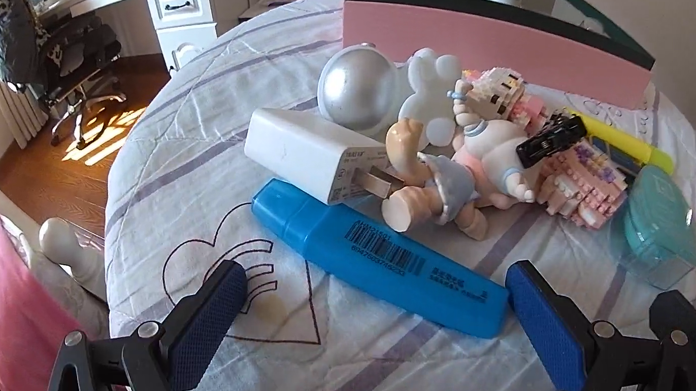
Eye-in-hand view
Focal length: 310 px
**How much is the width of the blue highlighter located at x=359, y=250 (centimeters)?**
It's about 2.4 cm across.

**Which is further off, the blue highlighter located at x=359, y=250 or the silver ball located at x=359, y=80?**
It would be the silver ball.

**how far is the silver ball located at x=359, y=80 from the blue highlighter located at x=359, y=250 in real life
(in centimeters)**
Approximately 7.9 cm.

